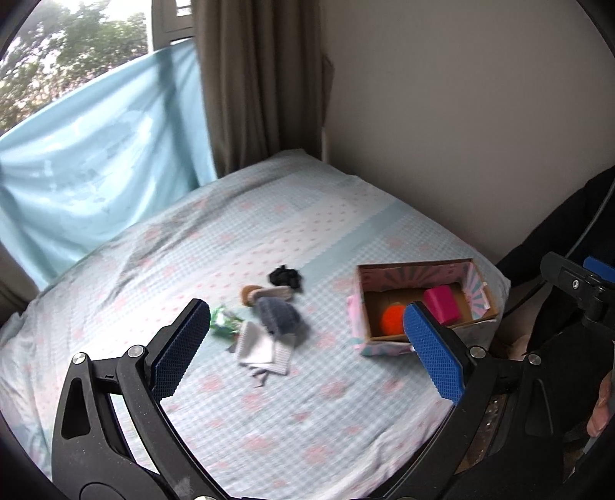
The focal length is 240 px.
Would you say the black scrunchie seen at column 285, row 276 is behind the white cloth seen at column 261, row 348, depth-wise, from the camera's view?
Yes.
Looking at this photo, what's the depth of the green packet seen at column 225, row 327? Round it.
19 inches.
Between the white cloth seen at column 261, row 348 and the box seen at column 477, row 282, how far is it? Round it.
21 inches.
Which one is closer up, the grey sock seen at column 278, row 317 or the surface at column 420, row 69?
The grey sock seen at column 278, row 317.
